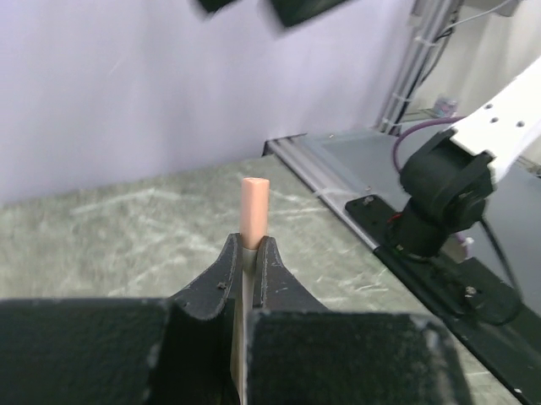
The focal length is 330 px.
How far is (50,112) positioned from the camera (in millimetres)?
370

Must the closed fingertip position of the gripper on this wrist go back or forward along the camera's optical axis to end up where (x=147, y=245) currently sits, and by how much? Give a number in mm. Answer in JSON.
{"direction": "forward", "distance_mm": 216}

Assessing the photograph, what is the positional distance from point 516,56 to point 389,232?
70.9cm

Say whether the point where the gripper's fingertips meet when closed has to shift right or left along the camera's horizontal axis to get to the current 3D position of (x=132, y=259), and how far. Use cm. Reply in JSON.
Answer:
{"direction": "left", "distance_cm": 13.9}

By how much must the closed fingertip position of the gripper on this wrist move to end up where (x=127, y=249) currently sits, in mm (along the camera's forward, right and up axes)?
(208, -148, -31)

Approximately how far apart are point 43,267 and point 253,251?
0.29 metres

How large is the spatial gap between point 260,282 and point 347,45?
559 mm

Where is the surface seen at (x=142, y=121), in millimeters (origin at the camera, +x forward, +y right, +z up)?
(436, -168, 110)

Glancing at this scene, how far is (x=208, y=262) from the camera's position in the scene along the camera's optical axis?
363 millimetres

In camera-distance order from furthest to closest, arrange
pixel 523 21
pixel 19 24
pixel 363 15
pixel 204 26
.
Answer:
pixel 523 21 → pixel 363 15 → pixel 204 26 → pixel 19 24

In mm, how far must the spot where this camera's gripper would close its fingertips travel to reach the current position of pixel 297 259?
249

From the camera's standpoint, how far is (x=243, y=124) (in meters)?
0.53

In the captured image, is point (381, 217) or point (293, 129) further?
point (293, 129)

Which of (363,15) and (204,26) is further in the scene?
(363,15)

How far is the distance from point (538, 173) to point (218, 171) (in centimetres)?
68.0

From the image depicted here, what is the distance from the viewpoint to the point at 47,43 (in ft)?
1.10

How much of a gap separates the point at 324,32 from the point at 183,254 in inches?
15.67

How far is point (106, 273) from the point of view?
1.081 feet

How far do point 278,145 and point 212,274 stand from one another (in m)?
0.50

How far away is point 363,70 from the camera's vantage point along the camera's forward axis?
0.61 metres

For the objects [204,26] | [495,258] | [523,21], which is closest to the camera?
[204,26]

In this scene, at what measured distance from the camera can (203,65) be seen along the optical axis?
43.9cm

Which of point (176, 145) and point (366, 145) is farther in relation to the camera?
point (366, 145)

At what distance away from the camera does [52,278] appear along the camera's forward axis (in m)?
0.32

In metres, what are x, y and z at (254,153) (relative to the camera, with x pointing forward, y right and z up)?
(0.584, -0.027, 0.089)

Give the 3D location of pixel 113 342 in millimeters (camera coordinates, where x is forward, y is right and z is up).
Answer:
(31, -15, -13)

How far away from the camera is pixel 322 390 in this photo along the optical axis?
2.9 centimetres
